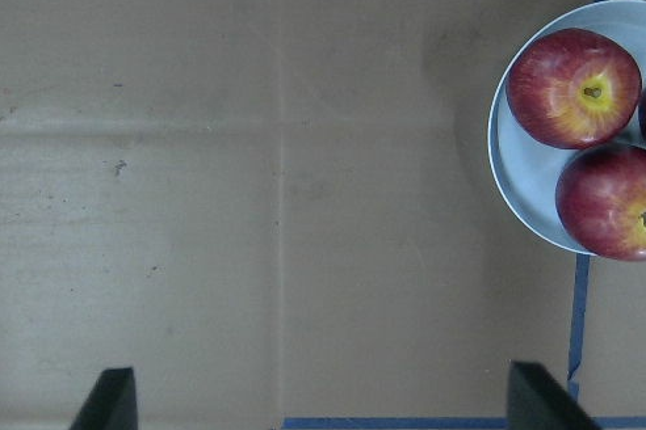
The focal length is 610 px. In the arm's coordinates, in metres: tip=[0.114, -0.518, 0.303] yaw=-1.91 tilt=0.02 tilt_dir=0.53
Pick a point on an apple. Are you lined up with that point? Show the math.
Apple: at (575, 81)
Where the gripper would land: (297, 205)
Error right in the picture ~ 0.173 m
Error up in the picture ~ 0.086 m
Picture right, in the arm's axes = (cos(yaw), sin(yaw)) = (cos(-1.91), sin(-1.91)) = (-0.333, -0.943)
Picture up, in the arm's axes = (-sin(yaw), cos(yaw)) = (0.943, -0.333)
Move = error right * picture right + error up * picture up = 0.173 * (-0.333, -0.943) + 0.086 * (0.943, -0.333) = (0.023, -0.192) m
Goal = tip + move = (0.114, -0.518) + (0.023, -0.192) = (0.137, -0.710) m
Length of the move = sqrt(0.023**2 + (-0.192)**2) = 0.193 m
Lined up (within 0.02 m)? 0.193 >= 0.02, so no
